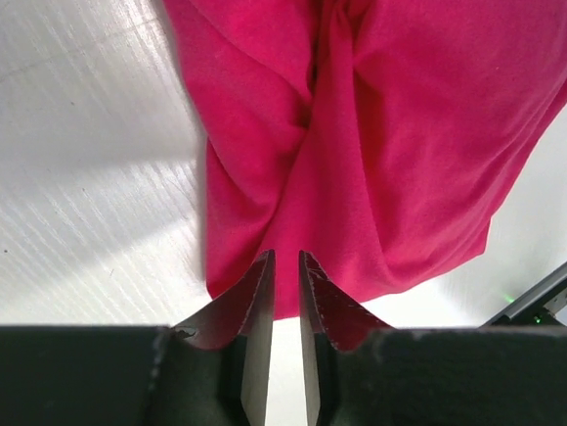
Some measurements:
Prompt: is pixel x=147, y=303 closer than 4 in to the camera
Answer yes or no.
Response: No.

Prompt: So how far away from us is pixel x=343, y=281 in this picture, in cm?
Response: 17.2 cm.

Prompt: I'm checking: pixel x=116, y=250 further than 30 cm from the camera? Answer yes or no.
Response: No.

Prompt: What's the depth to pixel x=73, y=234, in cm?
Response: 16.5 cm.

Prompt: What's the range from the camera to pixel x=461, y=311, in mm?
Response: 419 mm.

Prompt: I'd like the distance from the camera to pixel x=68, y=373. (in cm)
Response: 3.1 cm.

